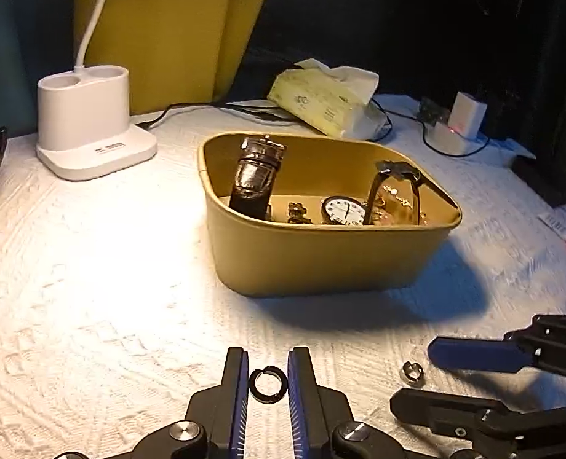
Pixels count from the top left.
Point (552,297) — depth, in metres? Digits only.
0.269

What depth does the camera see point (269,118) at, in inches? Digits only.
17.6

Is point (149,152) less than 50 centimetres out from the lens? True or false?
true

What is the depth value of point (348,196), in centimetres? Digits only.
31.3

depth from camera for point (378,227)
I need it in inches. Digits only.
7.6

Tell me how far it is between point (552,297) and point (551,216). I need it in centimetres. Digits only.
16.8

